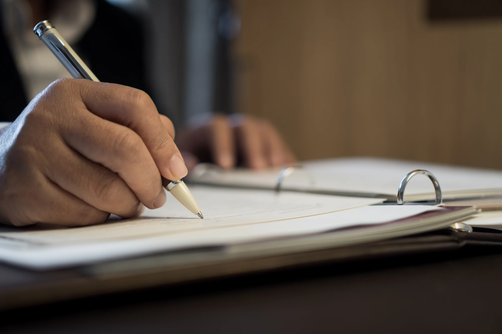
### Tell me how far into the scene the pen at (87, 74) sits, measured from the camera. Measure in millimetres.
309

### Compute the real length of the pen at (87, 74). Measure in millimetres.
132

